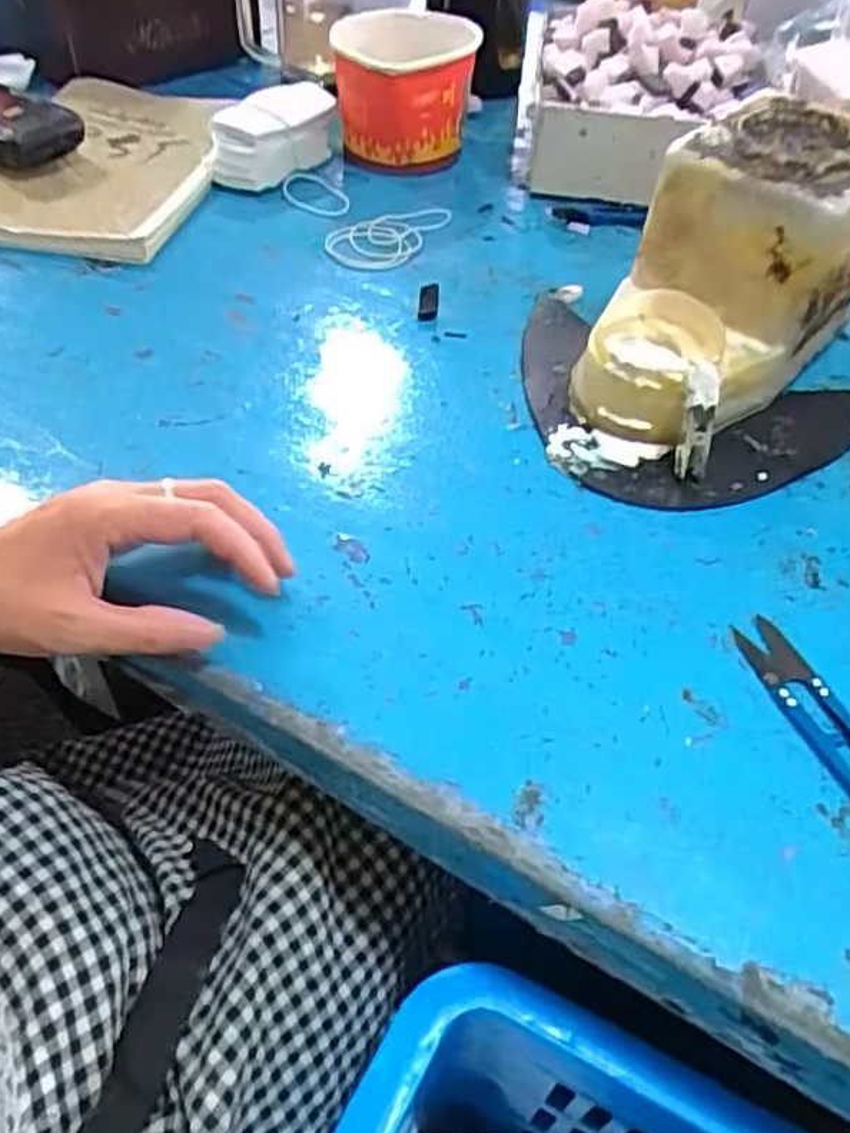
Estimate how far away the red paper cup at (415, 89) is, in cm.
67.9
